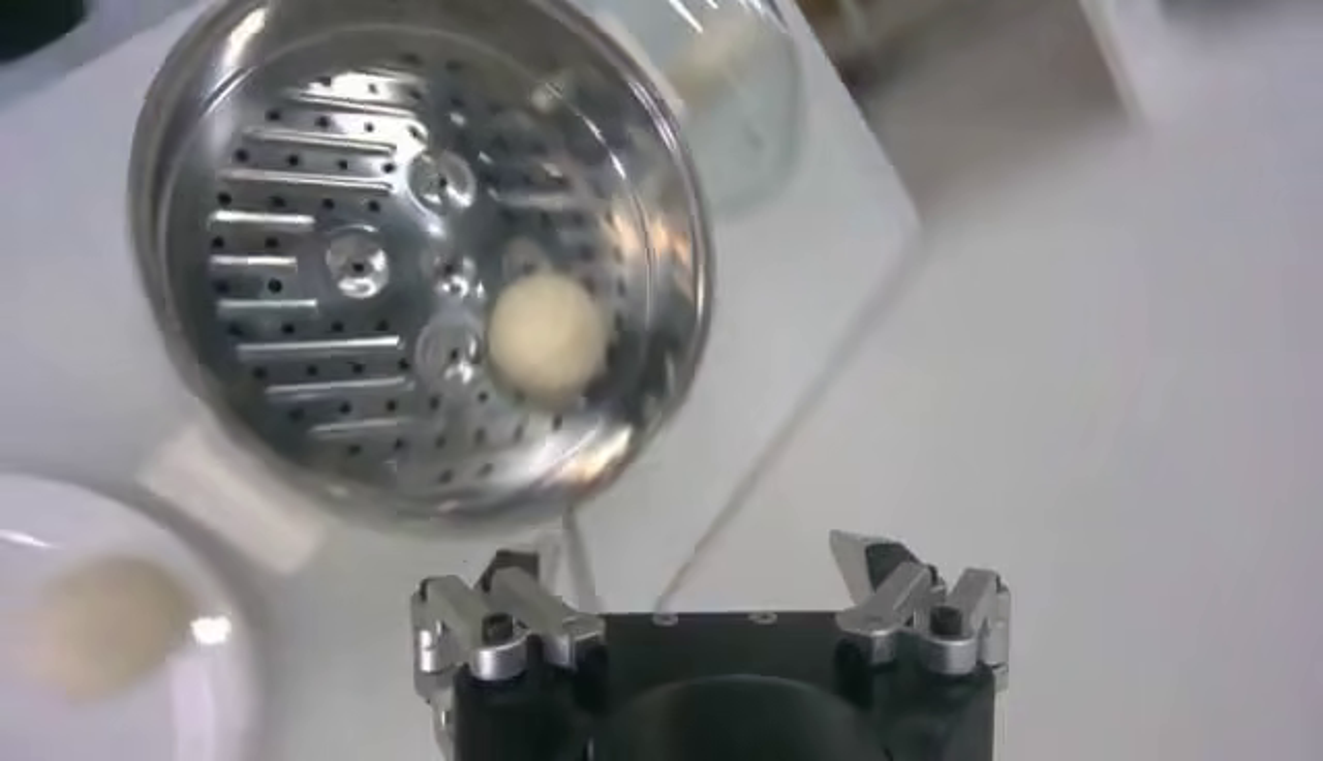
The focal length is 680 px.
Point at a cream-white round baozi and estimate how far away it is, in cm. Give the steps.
Pixel: (546, 331)
Edges: (499, 297), (594, 375)
Size in pixels = √((594 - 499)² + (375 - 297)²) = 123 px
Real size ≈ 7.4 cm
Distance from the camera = focal length · real size / size in pixels = 680 · 7.4 / 123 = 40.9 cm
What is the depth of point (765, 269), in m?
0.737
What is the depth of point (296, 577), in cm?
49.8
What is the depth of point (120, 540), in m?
0.433
